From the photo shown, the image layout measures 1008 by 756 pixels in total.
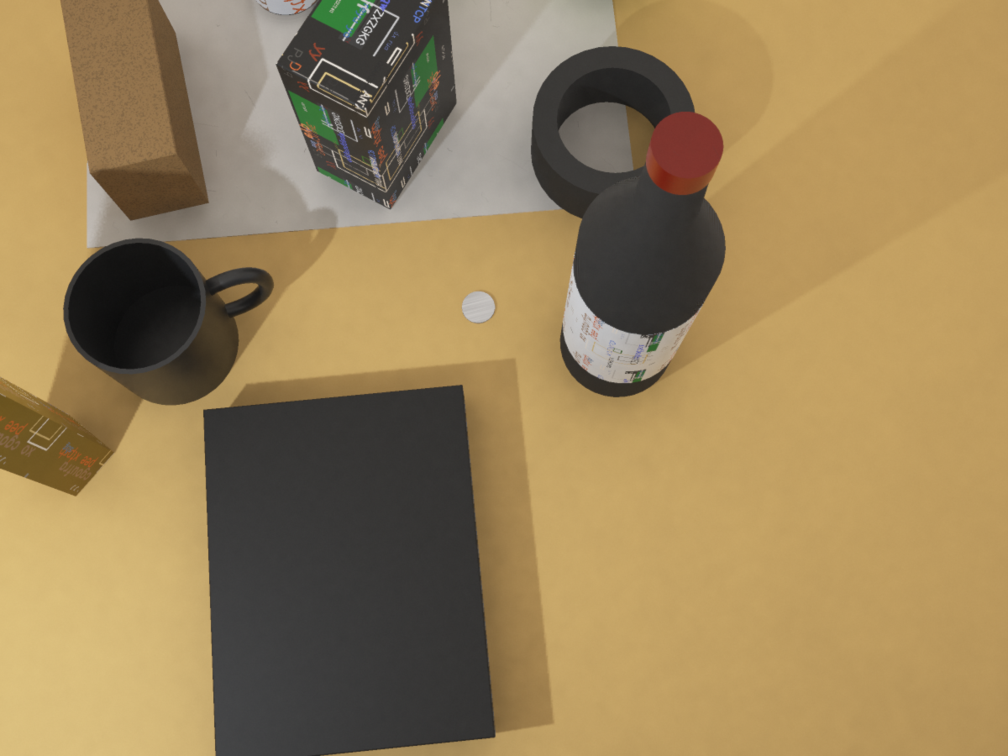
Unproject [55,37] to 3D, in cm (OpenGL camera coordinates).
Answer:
(-32.5, 24.7, -80.9)

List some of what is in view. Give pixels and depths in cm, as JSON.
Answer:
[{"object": "box", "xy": [371, 89], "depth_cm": 63.5}, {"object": "mug", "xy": [156, 317], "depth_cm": 75.4}]

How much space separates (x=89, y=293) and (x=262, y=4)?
10.04 inches

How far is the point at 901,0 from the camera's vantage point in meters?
0.816

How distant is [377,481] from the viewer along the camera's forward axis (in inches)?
27.22

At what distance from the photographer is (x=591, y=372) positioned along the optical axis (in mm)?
703

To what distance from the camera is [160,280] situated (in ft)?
2.450

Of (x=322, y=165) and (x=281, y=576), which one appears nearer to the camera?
(x=281, y=576)

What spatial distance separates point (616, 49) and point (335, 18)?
20.3cm

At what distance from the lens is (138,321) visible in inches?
29.64

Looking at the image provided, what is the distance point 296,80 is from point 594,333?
225mm

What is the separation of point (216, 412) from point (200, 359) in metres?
0.035

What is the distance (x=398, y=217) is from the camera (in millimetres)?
773

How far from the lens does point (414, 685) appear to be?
2.172 feet

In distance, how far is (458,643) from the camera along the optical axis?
2.191ft

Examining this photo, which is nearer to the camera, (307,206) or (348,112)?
(348,112)

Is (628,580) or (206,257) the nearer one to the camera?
(628,580)

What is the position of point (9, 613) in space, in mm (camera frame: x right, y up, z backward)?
(-314, -150, -711)
